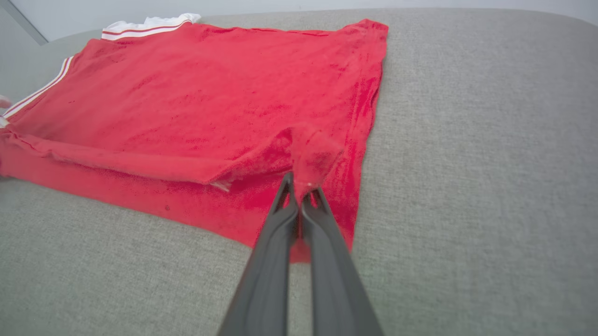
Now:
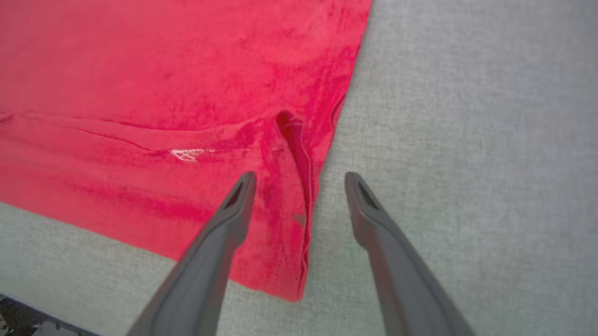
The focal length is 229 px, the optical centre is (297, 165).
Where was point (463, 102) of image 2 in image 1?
[494, 183]
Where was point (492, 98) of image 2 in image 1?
[521, 179]
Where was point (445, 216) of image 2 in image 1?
[502, 298]
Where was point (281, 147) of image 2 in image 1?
moved
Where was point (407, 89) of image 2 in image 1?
[439, 172]
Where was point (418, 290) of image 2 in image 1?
on the gripper
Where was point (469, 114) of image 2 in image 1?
[502, 193]
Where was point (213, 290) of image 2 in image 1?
on the gripper
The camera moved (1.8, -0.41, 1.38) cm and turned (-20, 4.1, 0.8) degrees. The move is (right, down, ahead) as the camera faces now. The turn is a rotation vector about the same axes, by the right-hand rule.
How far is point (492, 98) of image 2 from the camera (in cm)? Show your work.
Same point in image 1: (521, 179)
Lens distortion: too large to triangulate
Depth ≈ 13.6 cm
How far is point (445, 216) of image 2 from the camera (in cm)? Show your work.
Same point in image 1: (502, 298)
Lens distortion: too large to triangulate
Depth ≈ 12.6 cm
